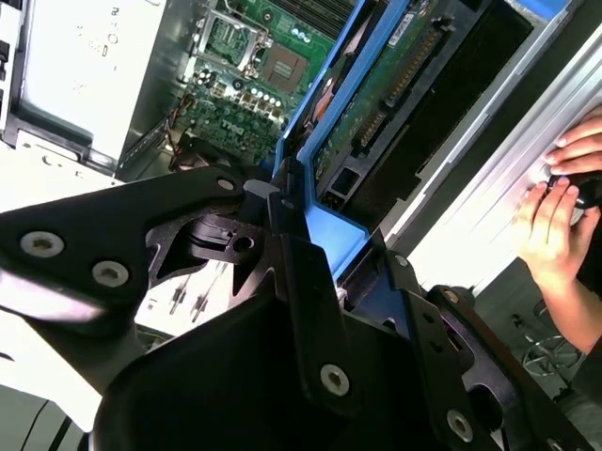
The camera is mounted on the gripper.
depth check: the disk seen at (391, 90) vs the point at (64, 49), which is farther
My answer is the point at (64, 49).
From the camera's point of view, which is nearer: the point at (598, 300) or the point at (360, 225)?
Looks like the point at (360, 225).
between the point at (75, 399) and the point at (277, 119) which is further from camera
That's the point at (277, 119).
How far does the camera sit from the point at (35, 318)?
The camera is 6.4 cm from the point at (35, 318).
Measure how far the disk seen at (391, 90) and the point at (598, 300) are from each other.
68.5 cm or so.
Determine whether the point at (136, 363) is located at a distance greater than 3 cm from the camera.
yes
